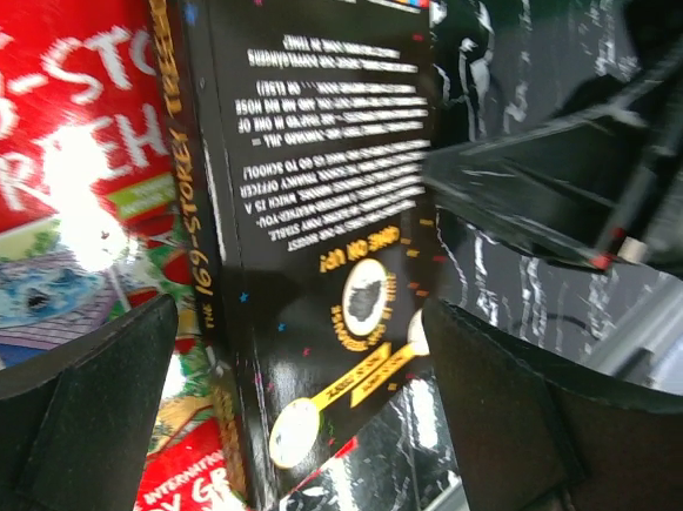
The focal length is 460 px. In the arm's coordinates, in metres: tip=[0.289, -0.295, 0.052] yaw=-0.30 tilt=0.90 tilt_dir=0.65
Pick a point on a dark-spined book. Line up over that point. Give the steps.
Dark-spined book: pixel (295, 75)
Going straight down, the gripper lands at: (293, 306)
Offset right in the picture ≈ 0.001 m
Offset up in the picture ≈ 0.074 m
Picture right, in the arm's axes = (cos(yaw), sin(yaw)) = (cos(-0.30), sin(-0.30)) = (0.955, -0.296)
Picture up, in the arm's axes = (-sin(yaw), cos(yaw)) = (0.296, 0.955)
Move = offset right × picture right + offset up × picture up = 0.001 × (0.955, -0.296) + 0.074 × (0.296, 0.955) = (0.023, 0.070) m
Target = tip + move = (0.289, -0.295) + (0.023, 0.070) = (0.312, -0.225) m
Length of the move = √(0.023² + 0.070²) = 0.074 m
Lined up already (within 0.02 m)? 0.074 ≥ 0.02, so no
